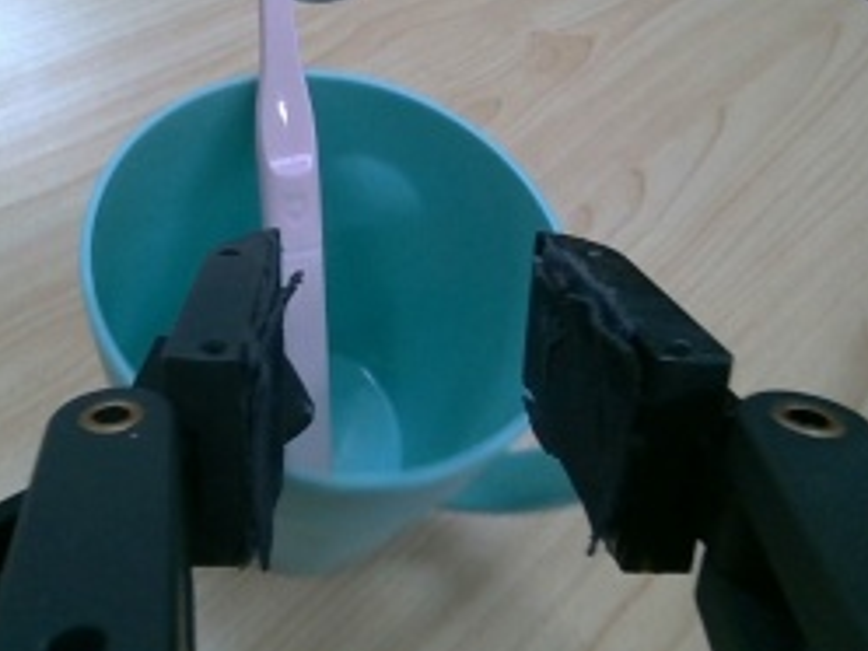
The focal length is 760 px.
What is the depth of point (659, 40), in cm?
35.5
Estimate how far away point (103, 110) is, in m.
0.274
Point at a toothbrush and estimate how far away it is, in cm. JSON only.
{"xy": [285, 103], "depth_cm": 14.9}
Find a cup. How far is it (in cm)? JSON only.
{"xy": [439, 215], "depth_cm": 17.4}
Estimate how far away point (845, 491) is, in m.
0.062
